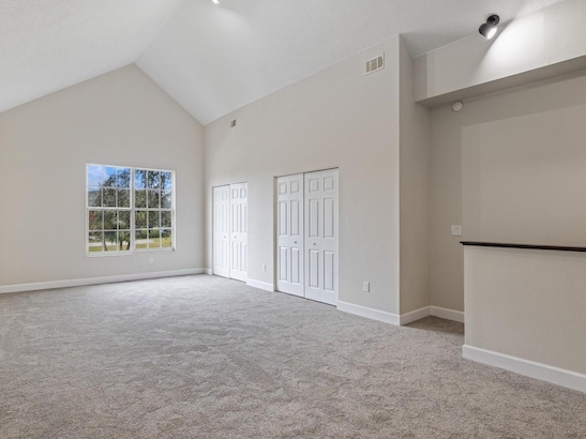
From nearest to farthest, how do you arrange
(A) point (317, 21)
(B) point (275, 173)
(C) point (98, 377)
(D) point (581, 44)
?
1. (C) point (98, 377)
2. (D) point (581, 44)
3. (A) point (317, 21)
4. (B) point (275, 173)

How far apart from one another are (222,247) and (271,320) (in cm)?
366

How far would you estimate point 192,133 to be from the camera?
8.34 metres

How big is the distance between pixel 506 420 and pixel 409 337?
1.63 metres

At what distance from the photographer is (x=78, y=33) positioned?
4.66 meters

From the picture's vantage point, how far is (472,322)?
10.8ft

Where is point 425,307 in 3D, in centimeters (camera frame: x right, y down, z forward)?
(172, 115, 480)

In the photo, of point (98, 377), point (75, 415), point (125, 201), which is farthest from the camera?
point (125, 201)

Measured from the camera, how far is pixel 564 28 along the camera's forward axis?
352 centimetres

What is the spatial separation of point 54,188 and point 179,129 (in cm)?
280

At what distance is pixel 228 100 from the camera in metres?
7.15

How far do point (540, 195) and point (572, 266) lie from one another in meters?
1.41

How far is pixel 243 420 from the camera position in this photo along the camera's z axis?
225cm

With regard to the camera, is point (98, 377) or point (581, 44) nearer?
point (98, 377)

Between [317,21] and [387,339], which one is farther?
[317,21]

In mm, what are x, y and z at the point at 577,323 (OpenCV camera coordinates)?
(2110, 777, 2760)

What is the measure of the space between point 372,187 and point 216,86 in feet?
12.8

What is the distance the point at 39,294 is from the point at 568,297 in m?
7.03

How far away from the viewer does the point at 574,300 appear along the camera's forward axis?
2775mm

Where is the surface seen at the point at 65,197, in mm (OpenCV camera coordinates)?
(-4214, -403, 6731)

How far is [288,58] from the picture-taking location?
18.0ft

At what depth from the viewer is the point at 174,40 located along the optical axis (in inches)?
247
